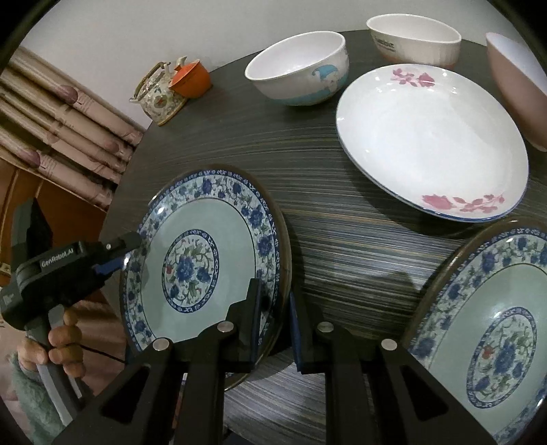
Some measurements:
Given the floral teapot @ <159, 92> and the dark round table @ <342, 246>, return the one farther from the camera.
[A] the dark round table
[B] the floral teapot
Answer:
[B]
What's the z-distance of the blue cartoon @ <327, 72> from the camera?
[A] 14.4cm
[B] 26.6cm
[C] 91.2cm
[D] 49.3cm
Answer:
[A]
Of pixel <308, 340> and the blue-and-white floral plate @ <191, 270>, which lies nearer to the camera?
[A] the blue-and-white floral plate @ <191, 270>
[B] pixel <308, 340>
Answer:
[B]
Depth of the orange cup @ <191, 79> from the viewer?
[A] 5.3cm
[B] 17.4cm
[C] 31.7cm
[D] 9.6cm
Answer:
[C]
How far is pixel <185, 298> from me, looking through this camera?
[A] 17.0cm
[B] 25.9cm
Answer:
[A]
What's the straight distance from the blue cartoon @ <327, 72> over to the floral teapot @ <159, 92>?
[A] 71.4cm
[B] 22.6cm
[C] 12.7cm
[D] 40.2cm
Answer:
[D]
